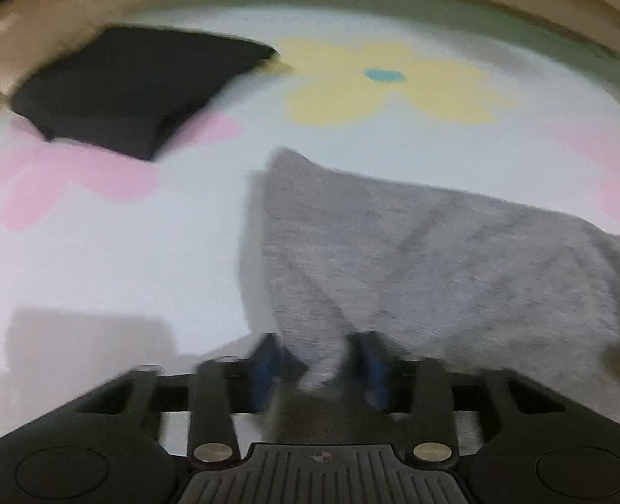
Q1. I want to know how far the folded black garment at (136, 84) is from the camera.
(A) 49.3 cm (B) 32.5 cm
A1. B

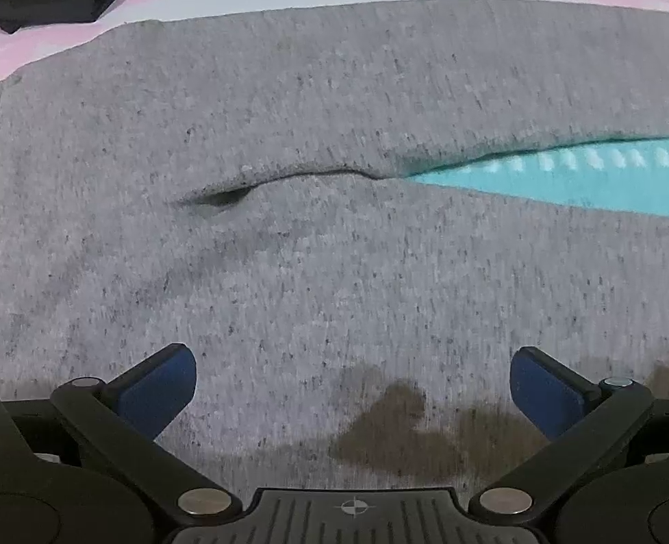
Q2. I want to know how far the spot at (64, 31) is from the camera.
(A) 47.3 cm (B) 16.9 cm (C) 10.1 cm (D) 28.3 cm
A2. A

